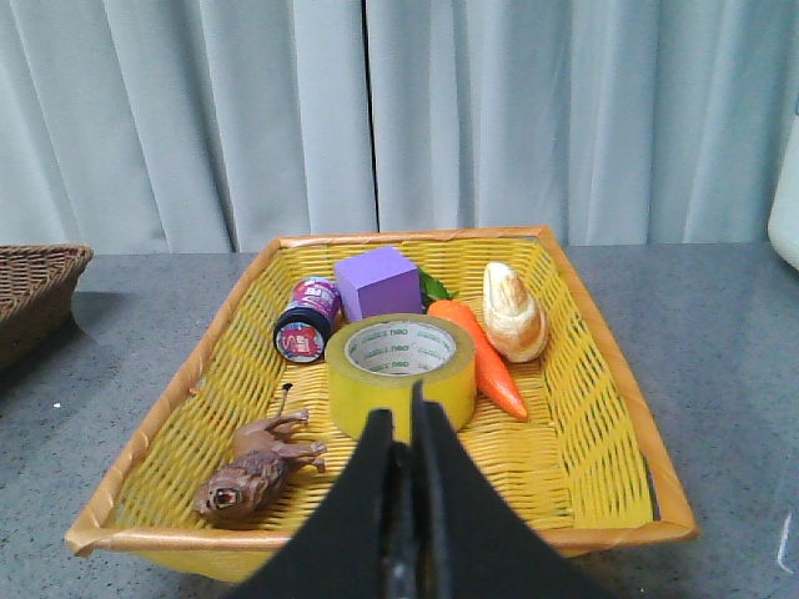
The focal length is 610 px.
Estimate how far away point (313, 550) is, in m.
0.070
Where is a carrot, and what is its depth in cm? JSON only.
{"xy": [495, 381], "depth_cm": 45.4}
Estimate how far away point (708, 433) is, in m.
0.436
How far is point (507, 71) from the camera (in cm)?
67.5
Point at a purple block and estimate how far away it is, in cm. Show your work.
Position in the image: (378, 280)
Edge pixels: (339, 288), (418, 277)
Size in the image = sqrt((418 - 339)^2 + (288 - 277)^2) = 80 px
Actual size: about 7.1 cm
Distance from the camera = focal length * actual size / size in the image = 610 * 7.1 / 80 = 54.1 cm
